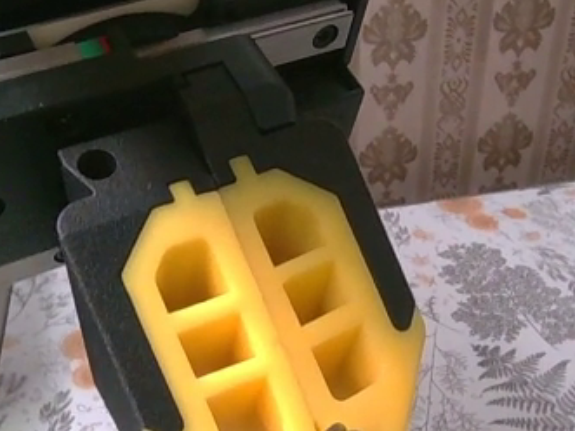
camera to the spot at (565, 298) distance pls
56.8 cm.
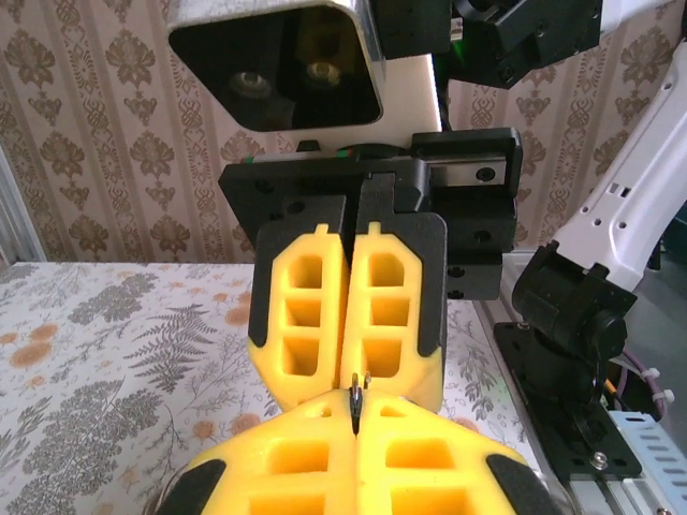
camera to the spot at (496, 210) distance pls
14.0 cm.
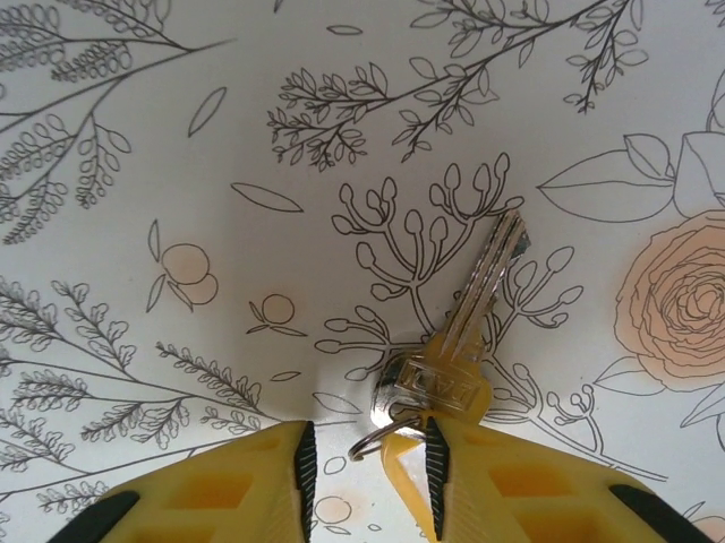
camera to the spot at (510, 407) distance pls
9.9 cm.
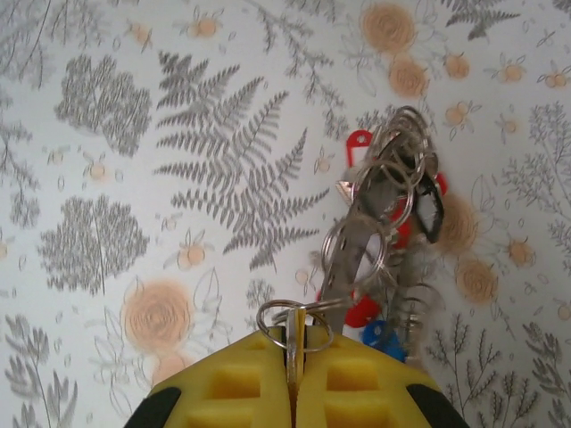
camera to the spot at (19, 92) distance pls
21.9 cm.
